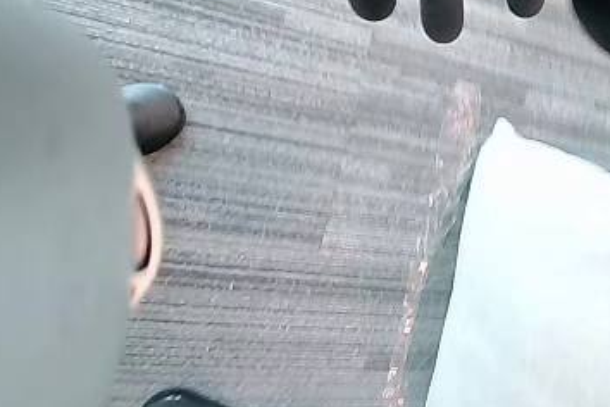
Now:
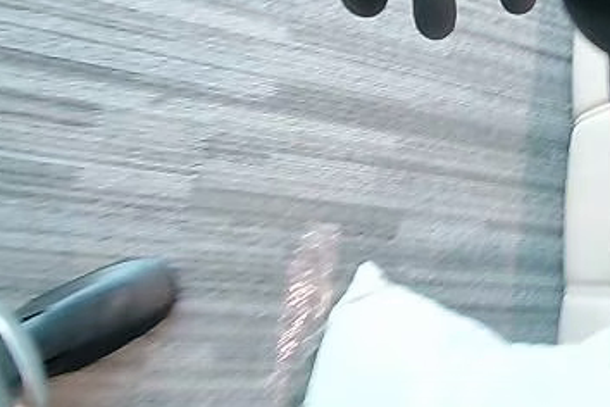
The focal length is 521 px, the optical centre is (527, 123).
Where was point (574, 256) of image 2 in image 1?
out of view
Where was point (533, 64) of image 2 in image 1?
out of view
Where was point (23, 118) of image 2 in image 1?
out of view
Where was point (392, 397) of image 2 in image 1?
[556, 208]
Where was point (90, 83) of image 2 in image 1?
out of view
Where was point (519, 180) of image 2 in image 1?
out of view
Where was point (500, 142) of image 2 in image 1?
out of view
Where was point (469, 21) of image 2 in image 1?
out of view
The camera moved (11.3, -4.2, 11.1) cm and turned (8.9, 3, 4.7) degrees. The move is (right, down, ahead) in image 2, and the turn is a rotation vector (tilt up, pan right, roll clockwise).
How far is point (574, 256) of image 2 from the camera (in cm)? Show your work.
Same point in image 1: out of view, so can't triangulate
Depth ≈ 61.9 cm
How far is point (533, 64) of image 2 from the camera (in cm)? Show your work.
Same point in image 1: out of view, so can't triangulate
Depth ≈ 68.4 cm
